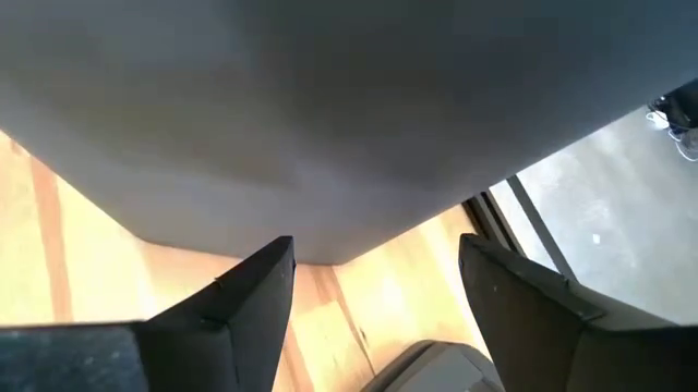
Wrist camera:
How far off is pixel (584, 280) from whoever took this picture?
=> 1512 millimetres
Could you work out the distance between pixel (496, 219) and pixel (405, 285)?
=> 108 millimetres
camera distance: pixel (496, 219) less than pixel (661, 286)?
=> yes
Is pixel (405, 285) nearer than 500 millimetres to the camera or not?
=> yes
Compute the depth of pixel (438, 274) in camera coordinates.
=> 298 millimetres
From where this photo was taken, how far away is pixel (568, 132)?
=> 98 millimetres
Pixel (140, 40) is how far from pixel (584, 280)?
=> 1830 millimetres
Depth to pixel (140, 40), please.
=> 76 millimetres
